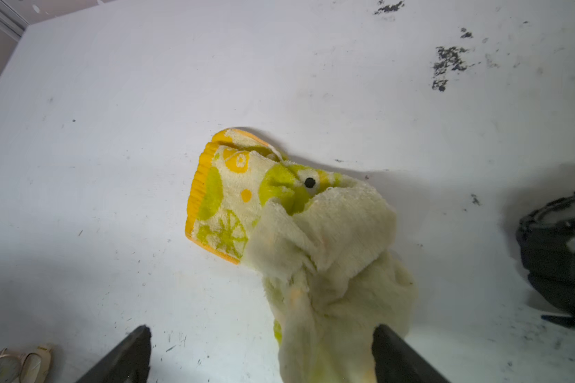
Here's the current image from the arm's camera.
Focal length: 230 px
end effector advance needed to reach the yellow-green cloth at <309, 244>	2.1 inches.
tool tip to the beige watch at <3, 373>	13.5 inches.
the yellow-green cloth at <309, 244> offset from gripper (L/R)	Right: 1.1 inches.
gripper-frame vertical shift to the yellow-green cloth at <309, 244>	Up: 0.2 inches.
